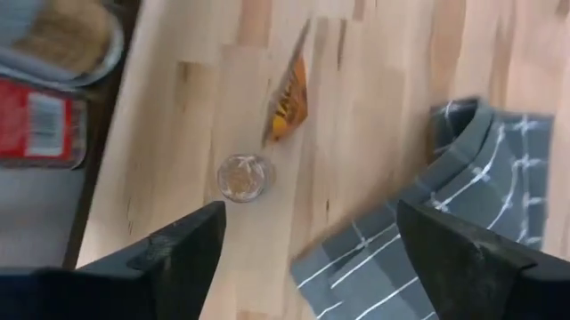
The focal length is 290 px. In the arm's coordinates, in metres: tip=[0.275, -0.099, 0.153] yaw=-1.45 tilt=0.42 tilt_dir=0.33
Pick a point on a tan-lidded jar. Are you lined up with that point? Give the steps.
Tan-lidded jar: pixel (246, 170)
Where the gripper would land: (314, 194)
Gap right in the picture ≈ -0.051 m
Gap up in the picture ≈ 0.020 m
Picture right, in the arm's axes = (cos(yaw), sin(yaw)) = (cos(-1.45), sin(-1.45)) = (0.121, -0.993)
Picture up, in the arm's axes = (-sin(yaw), cos(yaw)) = (0.993, 0.121)
Move = gap right × picture right + gap up × picture up = -0.051 × (0.121, -0.993) + 0.020 × (0.993, 0.121) = (0.014, 0.053) m
Goal = tip + move = (0.275, -0.099) + (0.014, 0.053) = (0.289, -0.046) m
Length of the move = √(0.014² + 0.053²) = 0.055 m
Lined up (within 0.02 m)? 0.055 ≥ 0.02, so no
